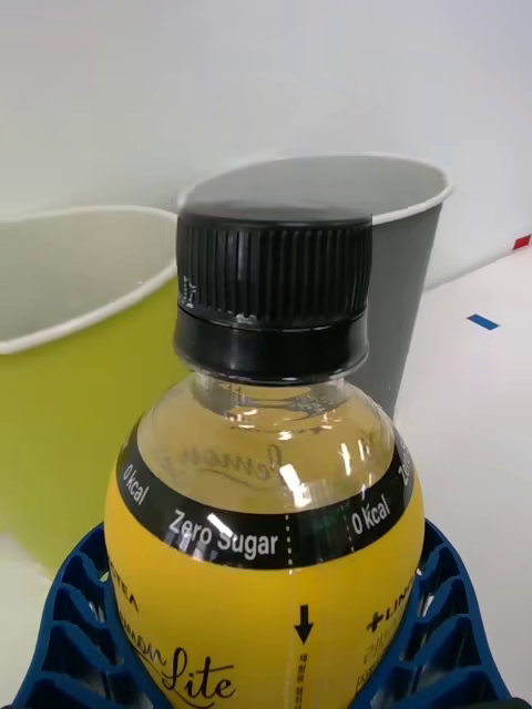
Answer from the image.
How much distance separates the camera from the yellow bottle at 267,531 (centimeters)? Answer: 7.6 centimetres
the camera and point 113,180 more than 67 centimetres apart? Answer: no
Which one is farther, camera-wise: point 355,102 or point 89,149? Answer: point 355,102
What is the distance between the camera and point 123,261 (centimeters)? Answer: 34.0 centimetres
